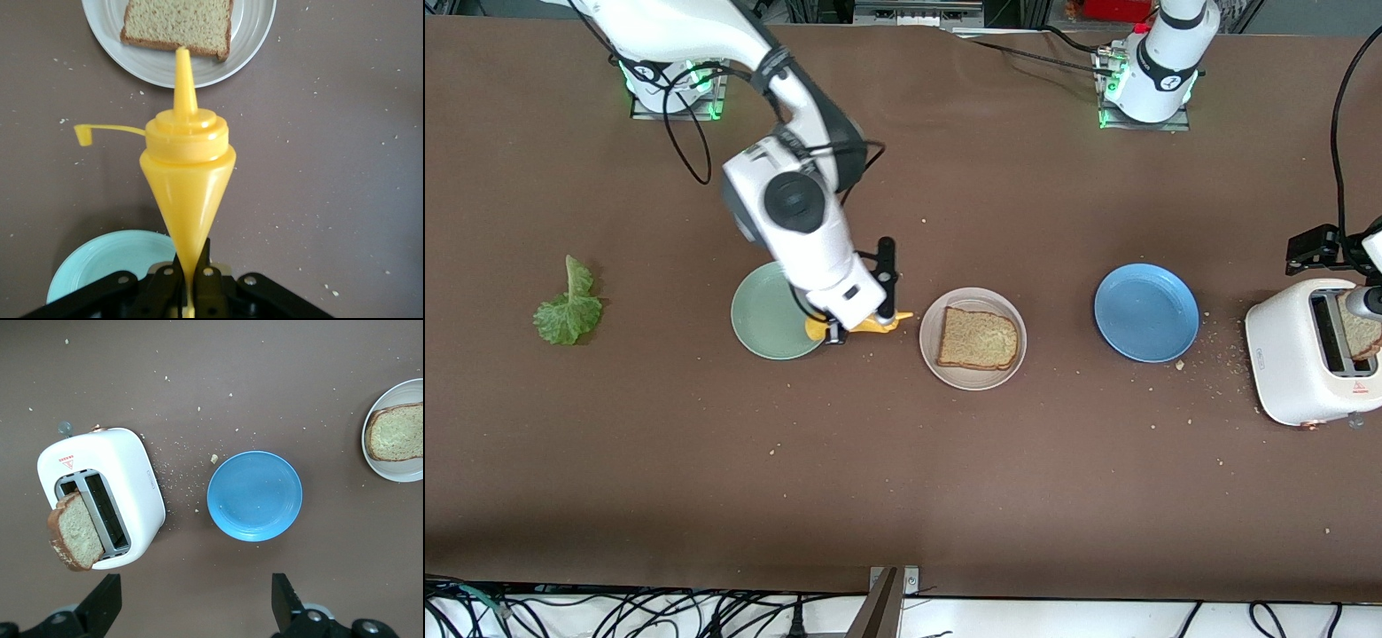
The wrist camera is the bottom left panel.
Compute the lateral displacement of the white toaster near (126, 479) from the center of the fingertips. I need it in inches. left: 5.0
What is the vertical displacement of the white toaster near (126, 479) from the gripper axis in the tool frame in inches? up: 1.7
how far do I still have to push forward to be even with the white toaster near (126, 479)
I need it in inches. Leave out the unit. 9.5
